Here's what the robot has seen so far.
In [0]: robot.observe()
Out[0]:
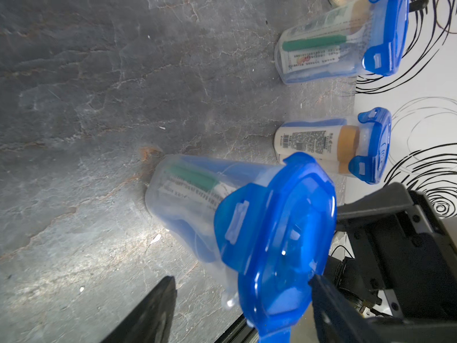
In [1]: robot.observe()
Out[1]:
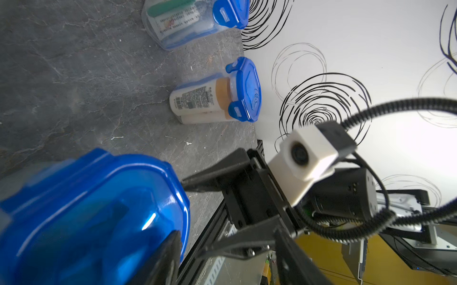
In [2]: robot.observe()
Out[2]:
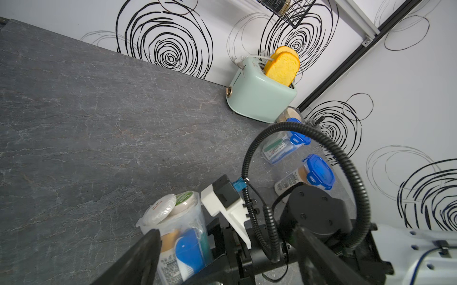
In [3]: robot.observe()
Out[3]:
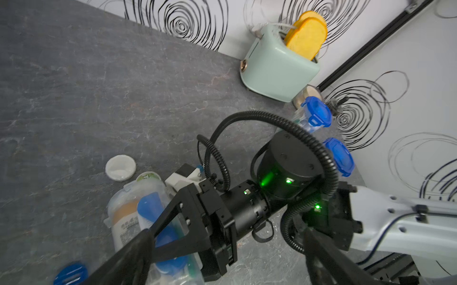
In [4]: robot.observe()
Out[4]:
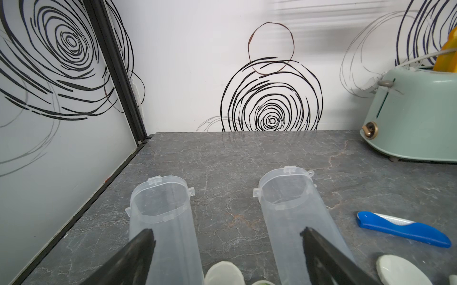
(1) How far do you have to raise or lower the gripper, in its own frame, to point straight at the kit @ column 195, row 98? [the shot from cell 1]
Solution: Up by 0.035 meters
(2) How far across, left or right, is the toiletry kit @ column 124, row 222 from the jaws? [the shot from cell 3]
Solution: Left by 0.121 meters
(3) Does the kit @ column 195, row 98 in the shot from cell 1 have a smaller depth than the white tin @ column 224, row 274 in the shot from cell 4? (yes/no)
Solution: No
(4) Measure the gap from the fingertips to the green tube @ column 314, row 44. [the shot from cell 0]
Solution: 0.271 meters
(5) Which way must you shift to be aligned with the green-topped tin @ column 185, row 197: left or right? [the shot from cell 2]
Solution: Left
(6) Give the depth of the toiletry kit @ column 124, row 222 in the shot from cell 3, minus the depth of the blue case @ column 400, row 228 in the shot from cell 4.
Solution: -0.030 meters
